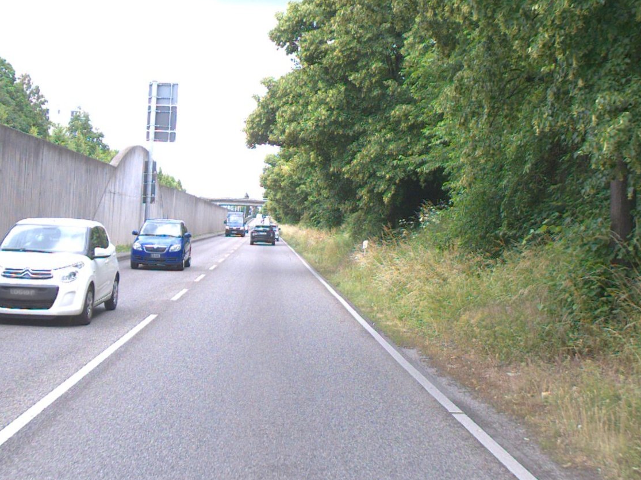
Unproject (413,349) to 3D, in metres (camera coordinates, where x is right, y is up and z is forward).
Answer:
(1.20, -1.35, 12.18)

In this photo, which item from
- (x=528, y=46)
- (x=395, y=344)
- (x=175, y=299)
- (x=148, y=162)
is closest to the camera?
(x=528, y=46)

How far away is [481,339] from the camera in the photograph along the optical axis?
11311 mm

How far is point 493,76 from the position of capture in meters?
12.7

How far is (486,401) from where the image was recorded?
834 cm

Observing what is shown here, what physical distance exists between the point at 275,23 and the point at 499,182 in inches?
644

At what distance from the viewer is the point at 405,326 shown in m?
14.8

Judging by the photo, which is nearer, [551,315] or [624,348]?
[624,348]

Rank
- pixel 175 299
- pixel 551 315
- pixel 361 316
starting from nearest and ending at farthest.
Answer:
pixel 551 315 → pixel 361 316 → pixel 175 299

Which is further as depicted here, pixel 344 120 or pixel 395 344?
pixel 344 120

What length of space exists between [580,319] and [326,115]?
18.1 m

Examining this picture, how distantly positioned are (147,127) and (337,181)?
16910mm

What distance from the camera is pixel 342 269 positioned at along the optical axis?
3123 centimetres

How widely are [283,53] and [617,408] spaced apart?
25395 millimetres

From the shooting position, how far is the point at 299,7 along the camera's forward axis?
3058 centimetres

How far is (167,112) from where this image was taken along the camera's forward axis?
46.1m

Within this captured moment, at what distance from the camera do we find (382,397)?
8.40m

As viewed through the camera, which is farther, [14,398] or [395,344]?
[395,344]

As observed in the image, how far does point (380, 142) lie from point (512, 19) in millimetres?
19299

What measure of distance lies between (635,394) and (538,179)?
35.6 feet

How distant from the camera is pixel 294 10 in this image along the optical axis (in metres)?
30.6

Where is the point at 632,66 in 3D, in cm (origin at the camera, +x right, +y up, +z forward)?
(298, 158, 898)

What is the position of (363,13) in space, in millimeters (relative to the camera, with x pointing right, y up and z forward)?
(528, 2702, 11547)
